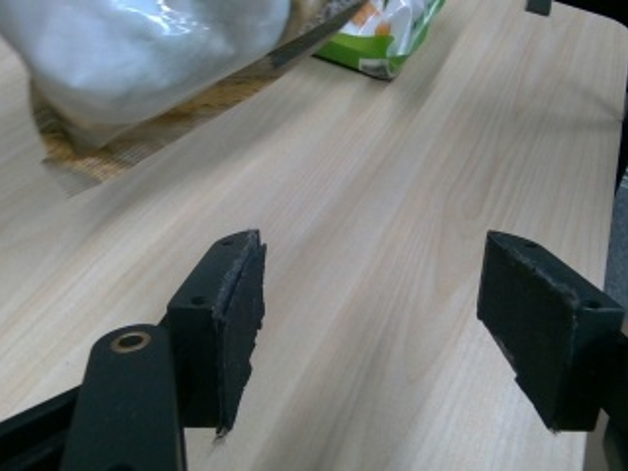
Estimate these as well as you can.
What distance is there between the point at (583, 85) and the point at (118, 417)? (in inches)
It comes to 14 inches.
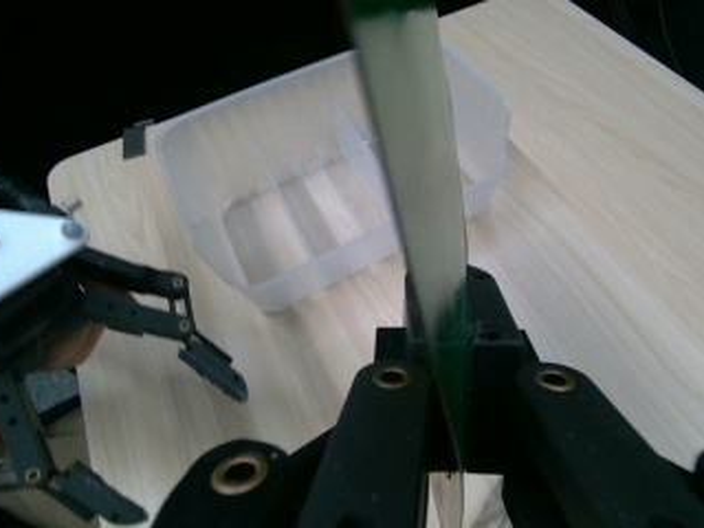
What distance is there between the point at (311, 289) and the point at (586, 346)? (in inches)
It comes to 8 inches.
